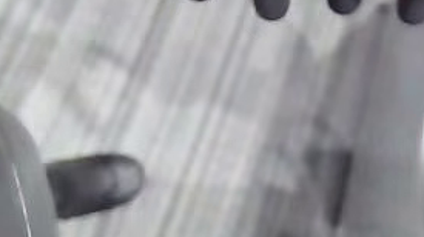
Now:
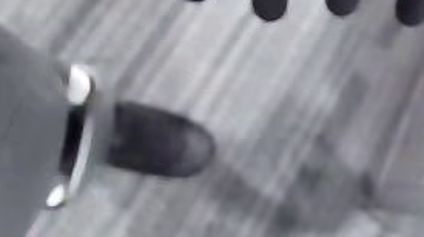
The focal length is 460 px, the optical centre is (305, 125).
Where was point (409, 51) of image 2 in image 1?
[330, 192]
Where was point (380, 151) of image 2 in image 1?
out of view
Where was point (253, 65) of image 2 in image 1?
out of view
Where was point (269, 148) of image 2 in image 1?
out of view
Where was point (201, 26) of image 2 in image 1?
out of view
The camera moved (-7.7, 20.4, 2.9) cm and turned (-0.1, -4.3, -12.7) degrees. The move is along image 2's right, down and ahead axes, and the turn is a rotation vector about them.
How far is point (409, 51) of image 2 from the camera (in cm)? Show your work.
Same point in image 1: (330, 192)
Lens distortion: small
Corrected for the turn = (330, 192) rotated by (0.1, 4.3, 12.7) degrees = (349, 199)
Shift in y = 199 - 51 = 148 px
Pixels from centre = 199 - 125 = 74 px
Depth = (focal length · move down - pixels from centre · move ahead) / shift = (460 · 20.4 - 74 · 2.9) / 148 = (9384 - 214.6) / 148 = 9169.4 / 148 = 62.0 cm
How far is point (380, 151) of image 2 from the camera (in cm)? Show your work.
Same point in image 1: out of view, so can't triangulate
Depth by eye ≈ 57.9 cm
